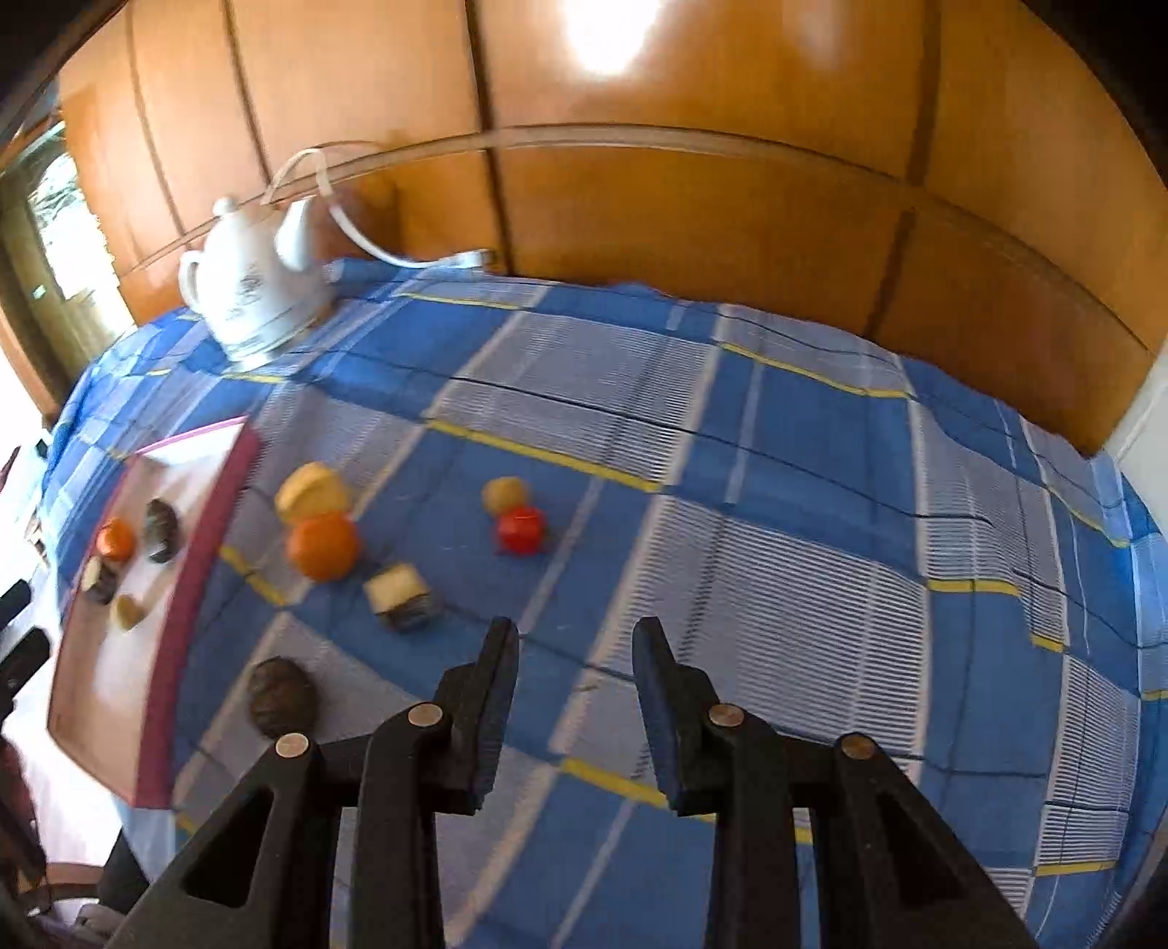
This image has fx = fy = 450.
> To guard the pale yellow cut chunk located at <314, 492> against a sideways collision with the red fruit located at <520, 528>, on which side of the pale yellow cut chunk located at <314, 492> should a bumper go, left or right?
Right
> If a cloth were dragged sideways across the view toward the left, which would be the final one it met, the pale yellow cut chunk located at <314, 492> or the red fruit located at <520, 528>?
The pale yellow cut chunk
